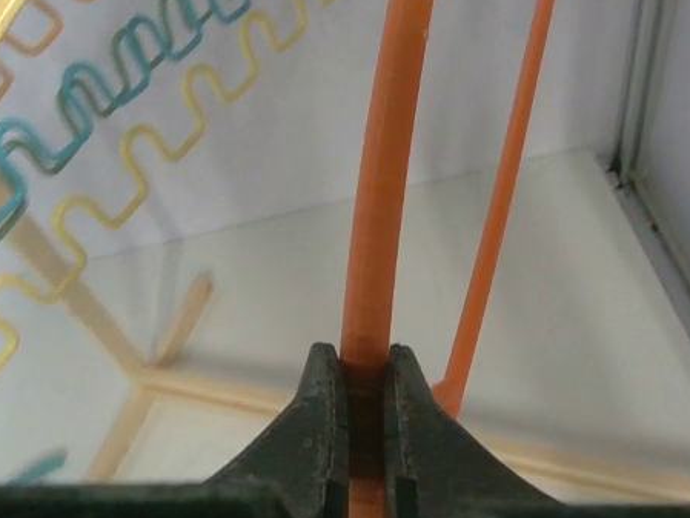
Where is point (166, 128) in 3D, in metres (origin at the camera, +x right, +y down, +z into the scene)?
(-0.189, -0.138, 0.719)

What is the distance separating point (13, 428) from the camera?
2.340 feet

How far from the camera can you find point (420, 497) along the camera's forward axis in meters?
0.068

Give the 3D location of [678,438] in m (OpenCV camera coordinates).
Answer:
(0.290, 0.156, 0.554)

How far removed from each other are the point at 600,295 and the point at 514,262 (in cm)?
9.7

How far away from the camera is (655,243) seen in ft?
2.316

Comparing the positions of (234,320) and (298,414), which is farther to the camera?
(234,320)

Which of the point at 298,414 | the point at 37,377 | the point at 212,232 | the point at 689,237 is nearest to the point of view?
the point at 298,414

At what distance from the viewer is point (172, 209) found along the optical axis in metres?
0.806

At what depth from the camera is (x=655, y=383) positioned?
59.0 centimetres

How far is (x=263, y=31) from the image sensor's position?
0.646 metres

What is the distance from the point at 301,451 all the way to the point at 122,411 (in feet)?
2.126

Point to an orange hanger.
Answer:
[384, 172]

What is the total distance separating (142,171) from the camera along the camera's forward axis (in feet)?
2.477

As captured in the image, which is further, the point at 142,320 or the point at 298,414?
the point at 142,320

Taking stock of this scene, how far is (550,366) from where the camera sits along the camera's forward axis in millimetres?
623

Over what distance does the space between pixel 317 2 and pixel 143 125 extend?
226 millimetres

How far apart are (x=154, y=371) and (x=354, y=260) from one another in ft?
1.935
